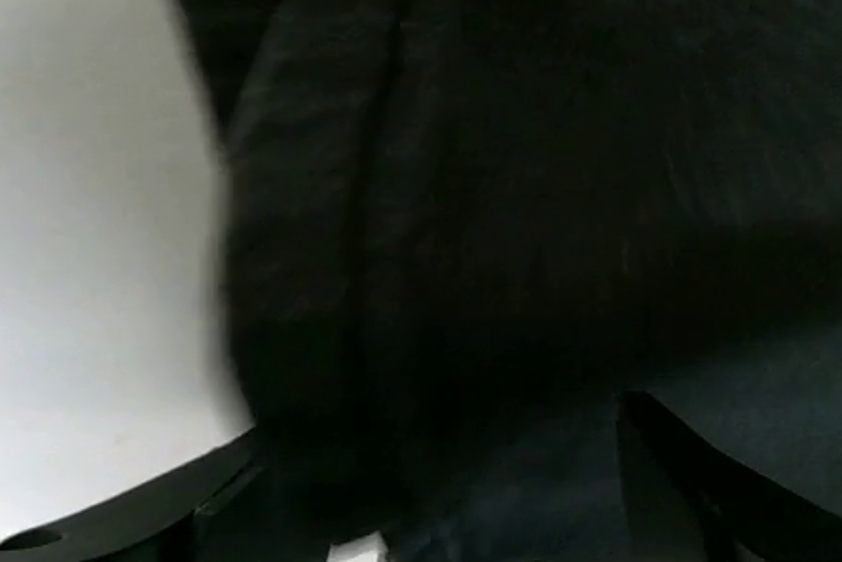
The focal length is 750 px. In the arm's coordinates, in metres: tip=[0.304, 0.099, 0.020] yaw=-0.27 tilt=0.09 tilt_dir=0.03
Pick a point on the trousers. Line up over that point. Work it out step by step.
Trousers: pixel (674, 145)
Where the gripper would land: (480, 406)
Error right in the picture ≈ 0.032 m
Error up in the picture ≈ 0.057 m
Picture right, in the arm's axes = (cos(yaw), sin(yaw)) = (cos(-0.27), sin(-0.27)) = (0.964, -0.267)
Picture up, in the arm's axes = (-sin(yaw), cos(yaw)) = (0.267, 0.964)
Move = error right × picture right + error up × picture up = 0.032 × (0.964, -0.267) + 0.057 × (0.267, 0.964) = (0.046, 0.046) m
Target = tip + move = (0.304, 0.099) + (0.046, 0.046) = (0.350, 0.145) m
Length of the move = √(0.046² + 0.046²) = 0.065 m
Lined up to begin with (within 0.02 m)? 0.065 ≥ 0.02, so no
